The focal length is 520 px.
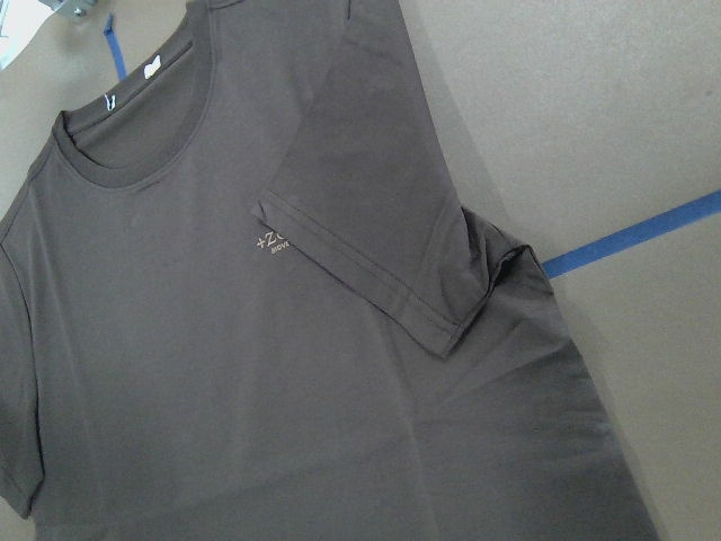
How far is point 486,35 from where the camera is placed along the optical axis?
0.31 metres

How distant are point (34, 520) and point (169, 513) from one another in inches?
6.60

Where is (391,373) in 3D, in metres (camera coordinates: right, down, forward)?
(0.018, 0.065, 0.324)

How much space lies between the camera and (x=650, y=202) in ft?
0.89

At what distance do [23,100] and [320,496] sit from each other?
47.0 centimetres

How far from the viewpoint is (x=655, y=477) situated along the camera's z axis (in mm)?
262

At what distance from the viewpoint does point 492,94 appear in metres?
0.31

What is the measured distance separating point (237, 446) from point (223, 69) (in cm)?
28.3

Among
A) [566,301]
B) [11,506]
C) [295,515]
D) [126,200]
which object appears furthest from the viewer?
[11,506]

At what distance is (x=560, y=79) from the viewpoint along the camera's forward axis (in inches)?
11.57

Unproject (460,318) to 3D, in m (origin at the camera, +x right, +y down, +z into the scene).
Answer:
(0.057, 0.029, 0.300)

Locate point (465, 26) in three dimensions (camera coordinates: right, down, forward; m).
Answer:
(0.064, -0.149, 0.320)

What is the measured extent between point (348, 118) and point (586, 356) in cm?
20.8

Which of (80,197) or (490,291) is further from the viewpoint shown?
(80,197)

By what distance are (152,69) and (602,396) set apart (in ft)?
1.35

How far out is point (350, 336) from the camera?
0.34 meters

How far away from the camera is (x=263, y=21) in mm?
388

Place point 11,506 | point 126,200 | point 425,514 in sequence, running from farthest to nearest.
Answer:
point 11,506, point 126,200, point 425,514

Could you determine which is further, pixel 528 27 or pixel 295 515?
pixel 295 515

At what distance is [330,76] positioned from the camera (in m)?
0.36

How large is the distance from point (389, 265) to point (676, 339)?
16.0cm

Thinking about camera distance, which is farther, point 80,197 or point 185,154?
point 80,197

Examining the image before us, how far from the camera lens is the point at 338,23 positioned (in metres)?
0.36
